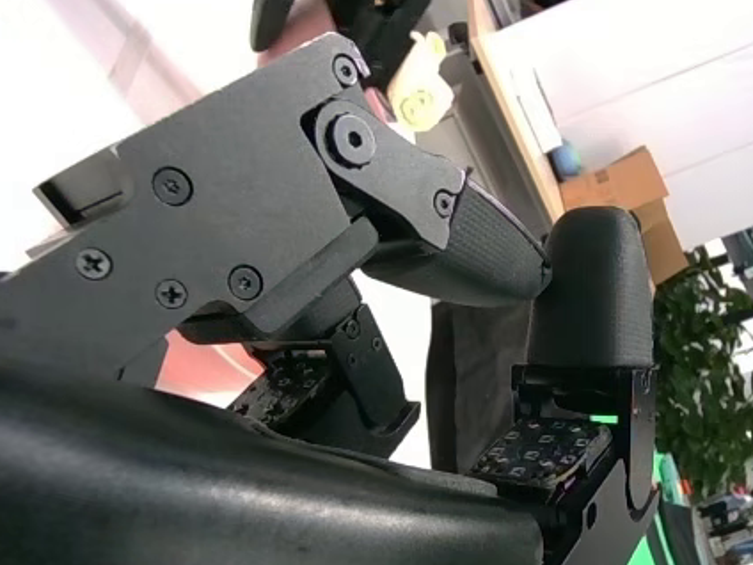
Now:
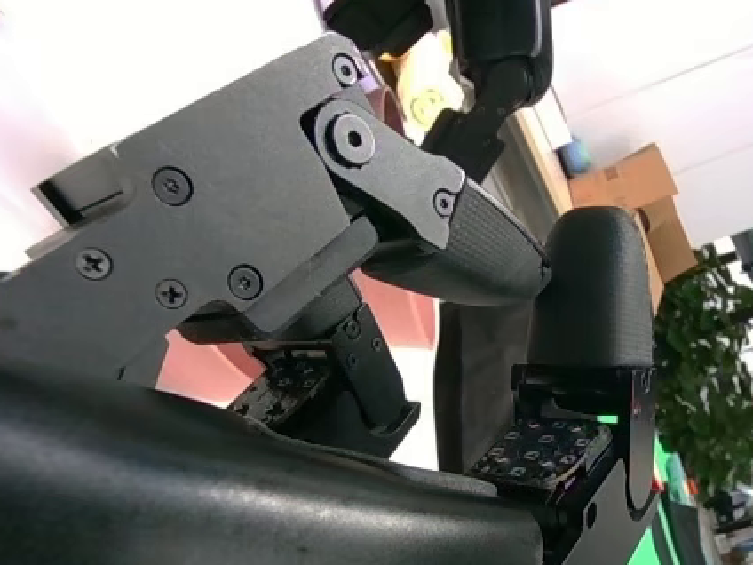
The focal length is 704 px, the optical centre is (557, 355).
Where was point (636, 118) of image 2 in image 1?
[625, 121]
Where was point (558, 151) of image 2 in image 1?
[549, 155]
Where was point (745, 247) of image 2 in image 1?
[736, 250]
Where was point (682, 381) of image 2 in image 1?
[675, 383]
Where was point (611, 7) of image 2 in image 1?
[600, 11]
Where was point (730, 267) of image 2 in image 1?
[722, 270]
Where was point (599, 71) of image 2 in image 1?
[589, 75]
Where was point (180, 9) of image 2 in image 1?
[170, 9]
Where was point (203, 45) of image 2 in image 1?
[193, 44]
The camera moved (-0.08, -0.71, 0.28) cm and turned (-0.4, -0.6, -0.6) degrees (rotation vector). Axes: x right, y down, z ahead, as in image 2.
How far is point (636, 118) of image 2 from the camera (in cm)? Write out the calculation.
In image 1: (625, 121)
Lens distortion: small
Without the rotation = (625, 121) rotated by (0.4, 0.6, 0.6) degrees = (635, 116)
Parallax in y = 116 - 118 = -2 px, too small to triangulate
Estimated depth: about 241.6 cm
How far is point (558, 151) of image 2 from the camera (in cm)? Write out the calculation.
In image 1: (549, 155)
Lens distortion: small
Without the rotation = (549, 155) rotated by (0.4, 0.6, 0.6) degrees = (558, 150)
Parallax in y = 150 - 151 = -1 px, too small to triangulate
Estimated depth: about 233.6 cm
